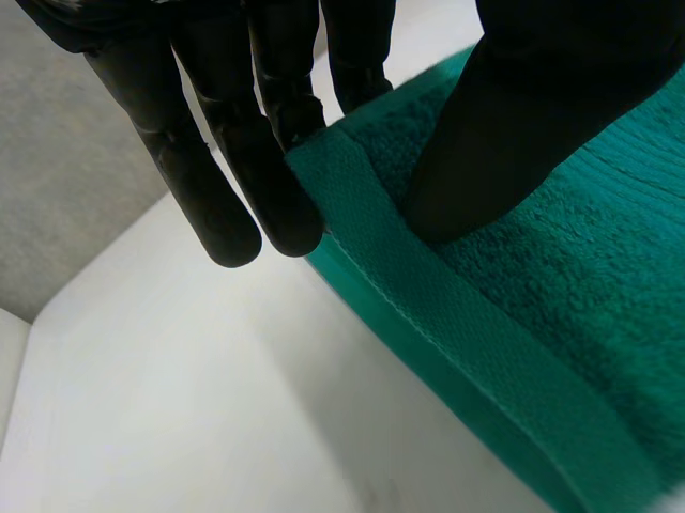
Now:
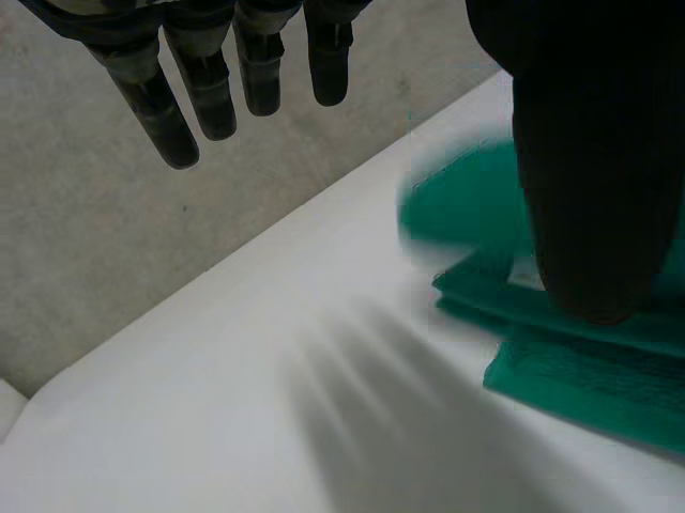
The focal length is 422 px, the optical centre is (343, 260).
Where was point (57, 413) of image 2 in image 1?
[76, 324]
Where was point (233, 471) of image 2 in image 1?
[323, 313]
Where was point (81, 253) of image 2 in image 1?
[54, 159]
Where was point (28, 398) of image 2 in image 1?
[31, 323]
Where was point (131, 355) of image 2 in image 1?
[140, 257]
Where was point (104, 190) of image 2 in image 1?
[65, 81]
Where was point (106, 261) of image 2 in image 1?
[83, 166]
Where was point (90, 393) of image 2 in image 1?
[108, 299]
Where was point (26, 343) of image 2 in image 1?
[12, 266]
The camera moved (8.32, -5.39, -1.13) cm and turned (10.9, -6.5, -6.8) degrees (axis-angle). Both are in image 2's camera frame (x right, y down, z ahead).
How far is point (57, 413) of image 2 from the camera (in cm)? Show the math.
Same point in image 1: (76, 324)
Lens distortion: small
Corrected for the turn = (76, 324) rotated by (-10.9, 6.5, 6.8) degrees = (120, 373)
Parallax in x = 120 − 57 = 63 px
Pixels from centre = 120 − 343 = -223 px
Depth = (focal length × move right − pixels from centre × move ahead) / parallax = (422 × 8.32 − (-223) × (-1.13)) / 63 = (3511.04 − 251.99) / 63 = 3259.05 / 63 = 51.7 cm
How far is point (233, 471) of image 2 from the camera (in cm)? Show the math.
Same point in image 1: (323, 313)
Lens distortion: small
Corrected for the turn = (323, 313) rotated by (-10.9, 6.5, 6.8) degrees = (360, 397)
Parallax in x = 360 − 233 = 127 px
Pixels from centre = 360 − 343 = 17 px
Depth = (focal length × move right − pixels from centre × move ahead) / parallax = (422 × 8.32 − 17 × (-1.13)) / 127 = (3511.04 − (-19.21)) / 127 = 3530.25 / 127 = 27.8 cm
